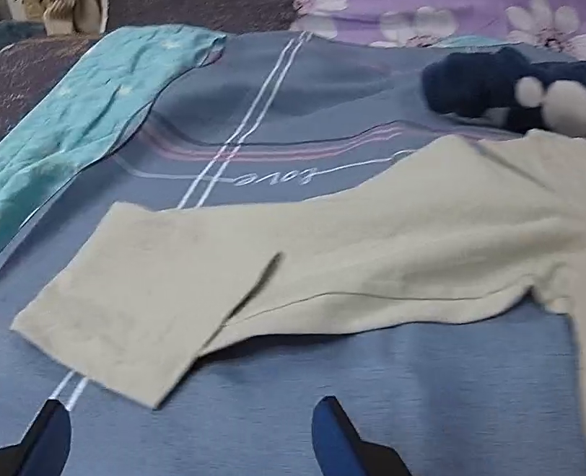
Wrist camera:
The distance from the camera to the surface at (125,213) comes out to 29.7 cm.
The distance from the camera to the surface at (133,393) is 18.5 cm.
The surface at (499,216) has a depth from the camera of 23.6 cm.
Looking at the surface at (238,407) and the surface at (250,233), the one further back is the surface at (250,233).
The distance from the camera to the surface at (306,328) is 20.0 cm.
